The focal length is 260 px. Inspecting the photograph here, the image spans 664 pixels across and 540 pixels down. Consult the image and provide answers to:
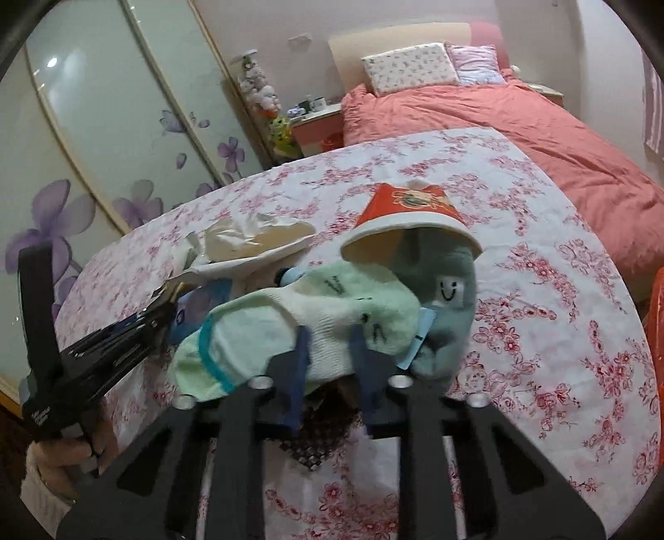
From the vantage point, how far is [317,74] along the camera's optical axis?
5.303ft

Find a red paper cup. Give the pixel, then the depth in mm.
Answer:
(409, 205), 159 mm

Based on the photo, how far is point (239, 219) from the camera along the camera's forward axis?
30.8 centimetres

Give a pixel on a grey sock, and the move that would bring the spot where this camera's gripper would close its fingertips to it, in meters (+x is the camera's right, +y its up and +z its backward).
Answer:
[448, 299], offset (0.065, 0.020, -0.005)

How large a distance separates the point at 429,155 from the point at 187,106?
1623 mm

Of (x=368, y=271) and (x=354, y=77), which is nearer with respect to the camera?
(x=368, y=271)

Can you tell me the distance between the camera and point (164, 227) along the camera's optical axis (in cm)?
40.6

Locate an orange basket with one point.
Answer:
[657,315]

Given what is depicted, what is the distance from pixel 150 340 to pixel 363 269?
0.499 feet

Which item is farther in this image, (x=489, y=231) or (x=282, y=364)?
(x=489, y=231)

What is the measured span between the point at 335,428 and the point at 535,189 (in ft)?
0.89

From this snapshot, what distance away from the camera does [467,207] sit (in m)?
0.20

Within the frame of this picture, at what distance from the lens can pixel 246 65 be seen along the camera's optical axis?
142.8 cm

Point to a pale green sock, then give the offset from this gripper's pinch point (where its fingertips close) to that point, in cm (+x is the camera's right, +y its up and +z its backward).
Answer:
(315, 312), offset (-0.9, 1.7, 0.7)

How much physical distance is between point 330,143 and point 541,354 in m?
1.84

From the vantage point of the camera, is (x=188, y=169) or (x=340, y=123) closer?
(x=188, y=169)

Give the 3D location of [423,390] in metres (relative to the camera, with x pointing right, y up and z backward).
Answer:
(0.029, -0.037, -0.069)

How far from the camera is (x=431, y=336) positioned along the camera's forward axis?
0.12 metres

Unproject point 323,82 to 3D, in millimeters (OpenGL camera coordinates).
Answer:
(-68, 1528, -1667)

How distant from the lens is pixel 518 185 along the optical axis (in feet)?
0.65

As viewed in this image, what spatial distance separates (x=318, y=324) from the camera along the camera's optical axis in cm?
11.8
